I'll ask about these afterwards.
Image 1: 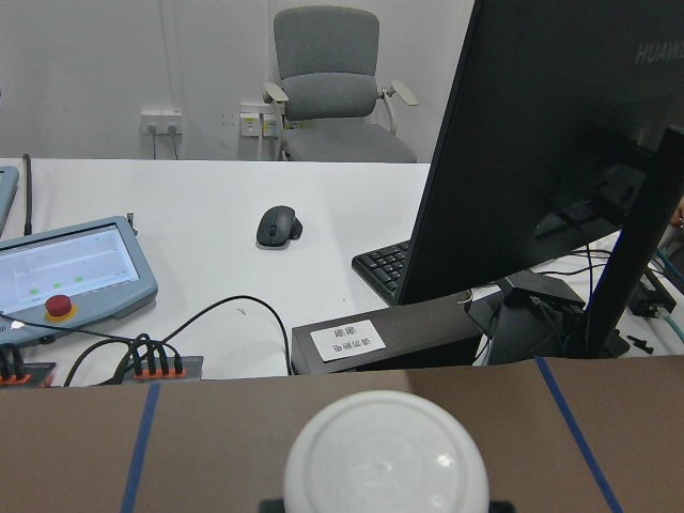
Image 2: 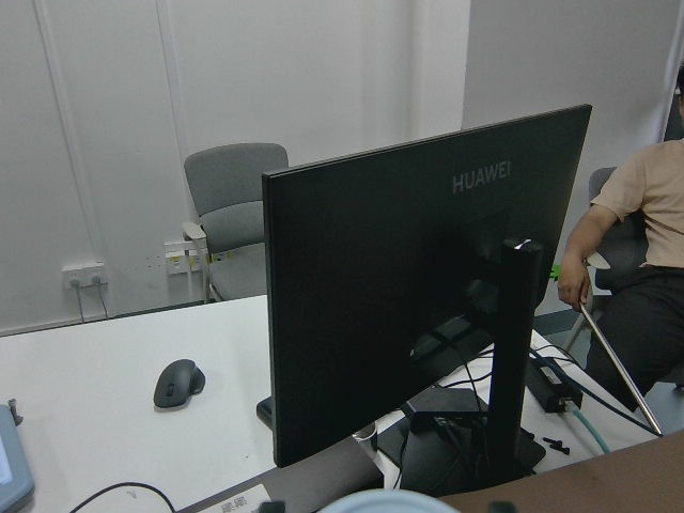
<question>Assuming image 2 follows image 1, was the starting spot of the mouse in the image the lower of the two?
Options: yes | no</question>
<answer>no</answer>
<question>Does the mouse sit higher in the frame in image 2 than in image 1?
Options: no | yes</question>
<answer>no</answer>
